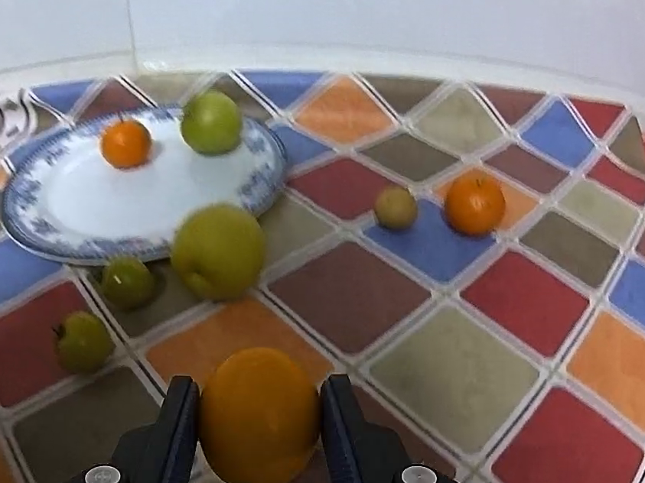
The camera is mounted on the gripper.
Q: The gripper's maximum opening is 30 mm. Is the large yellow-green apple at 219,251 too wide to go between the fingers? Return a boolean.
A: true
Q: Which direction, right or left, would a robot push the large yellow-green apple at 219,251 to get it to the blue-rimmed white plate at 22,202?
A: left
